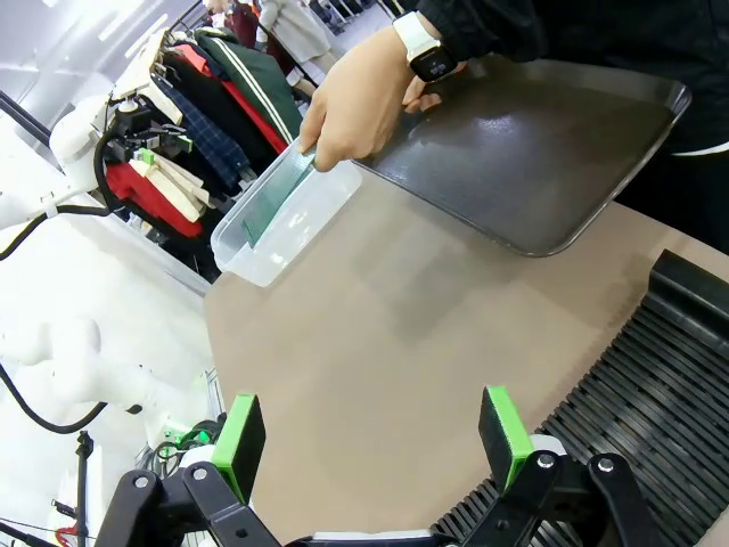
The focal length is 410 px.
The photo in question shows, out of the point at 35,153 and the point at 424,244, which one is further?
the point at 35,153

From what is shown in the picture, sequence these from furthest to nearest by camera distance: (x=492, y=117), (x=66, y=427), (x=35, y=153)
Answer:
(x=35, y=153) > (x=66, y=427) > (x=492, y=117)

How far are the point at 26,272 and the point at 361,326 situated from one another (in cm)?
164.8

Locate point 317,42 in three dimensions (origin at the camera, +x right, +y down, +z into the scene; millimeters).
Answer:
(-382, -1897, 2851)

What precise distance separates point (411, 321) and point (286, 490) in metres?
0.27

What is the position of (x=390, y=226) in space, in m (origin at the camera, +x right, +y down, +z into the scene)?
(0.039, -0.093, 0.657)

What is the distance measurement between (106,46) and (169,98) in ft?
11.68

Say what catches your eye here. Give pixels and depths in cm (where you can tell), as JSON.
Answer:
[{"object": "rack", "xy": [638, 377], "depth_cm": 28.7}, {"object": "PCB", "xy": [272, 195]}]

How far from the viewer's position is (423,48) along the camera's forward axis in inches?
12.47

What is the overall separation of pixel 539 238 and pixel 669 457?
0.741 ft

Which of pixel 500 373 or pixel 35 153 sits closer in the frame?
pixel 500 373

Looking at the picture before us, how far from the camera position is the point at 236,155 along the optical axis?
1757 millimetres

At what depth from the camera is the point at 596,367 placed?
1.041 ft

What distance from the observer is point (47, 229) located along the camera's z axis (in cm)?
146.0

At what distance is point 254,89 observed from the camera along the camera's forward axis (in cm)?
159.5

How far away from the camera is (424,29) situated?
0.31m

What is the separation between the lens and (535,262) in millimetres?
444

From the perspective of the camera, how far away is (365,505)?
15.90 inches
